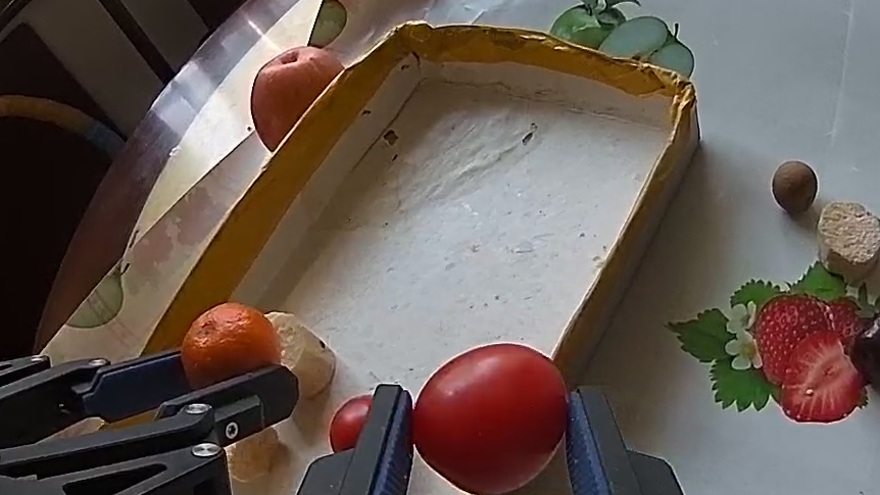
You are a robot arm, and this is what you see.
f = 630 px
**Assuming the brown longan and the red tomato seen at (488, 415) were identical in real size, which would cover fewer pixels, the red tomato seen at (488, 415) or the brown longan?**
the brown longan

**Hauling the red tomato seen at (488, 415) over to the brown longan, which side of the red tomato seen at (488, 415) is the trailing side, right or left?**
left

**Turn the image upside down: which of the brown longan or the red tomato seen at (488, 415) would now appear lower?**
the brown longan

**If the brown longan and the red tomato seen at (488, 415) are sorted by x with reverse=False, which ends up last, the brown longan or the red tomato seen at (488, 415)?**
the brown longan

